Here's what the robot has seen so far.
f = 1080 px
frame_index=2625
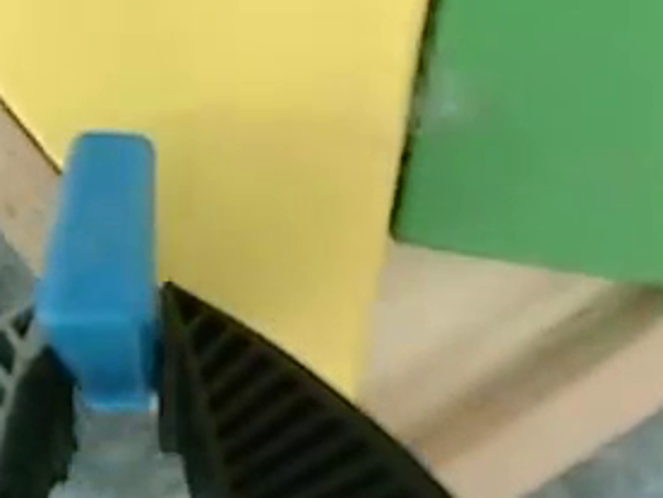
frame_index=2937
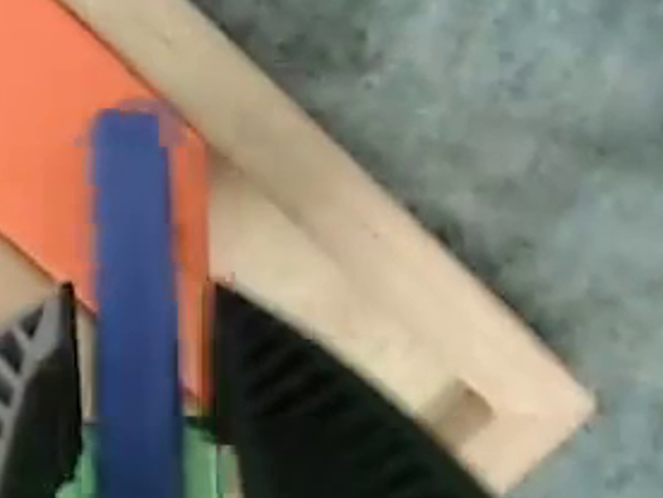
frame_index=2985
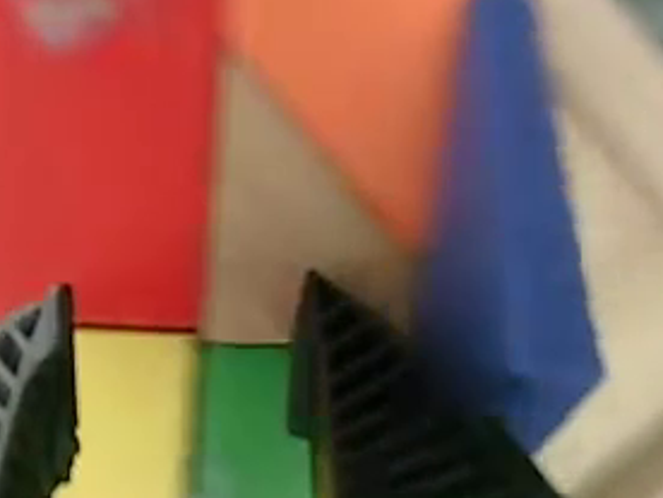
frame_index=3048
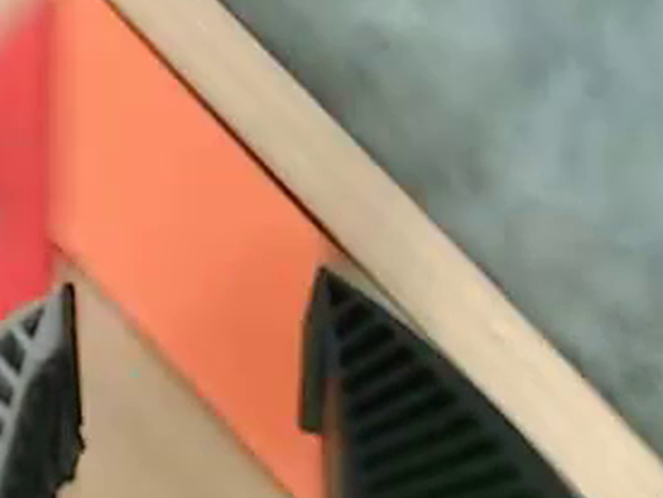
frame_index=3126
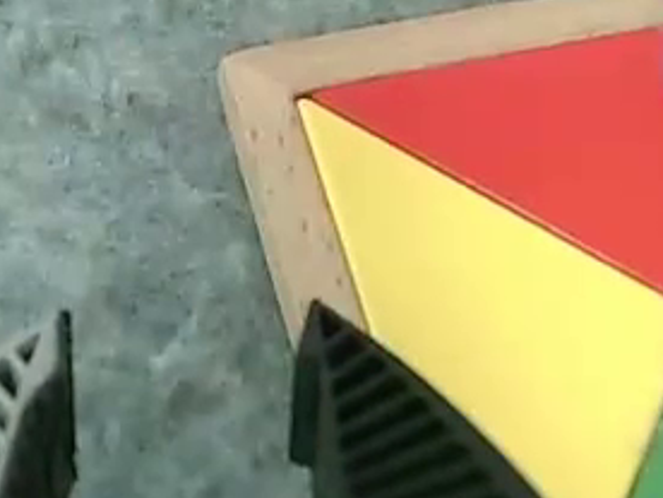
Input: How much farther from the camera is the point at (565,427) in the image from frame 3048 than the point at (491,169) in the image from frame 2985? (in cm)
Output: 3.6 cm
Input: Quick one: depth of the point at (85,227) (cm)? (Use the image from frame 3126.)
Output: 16.7 cm
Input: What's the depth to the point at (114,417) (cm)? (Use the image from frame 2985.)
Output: 13.0 cm
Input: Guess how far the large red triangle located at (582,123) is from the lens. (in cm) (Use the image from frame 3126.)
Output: 17.8 cm
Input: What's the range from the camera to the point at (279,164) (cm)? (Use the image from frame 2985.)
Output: 12.6 cm
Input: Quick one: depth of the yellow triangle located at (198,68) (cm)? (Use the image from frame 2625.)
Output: 12.0 cm
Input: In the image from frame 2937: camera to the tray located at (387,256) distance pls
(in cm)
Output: 13.7 cm
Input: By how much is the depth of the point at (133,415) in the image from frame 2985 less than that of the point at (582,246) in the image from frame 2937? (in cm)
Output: 2.0 cm
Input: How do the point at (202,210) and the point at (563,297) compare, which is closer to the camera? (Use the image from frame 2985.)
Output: the point at (563,297)
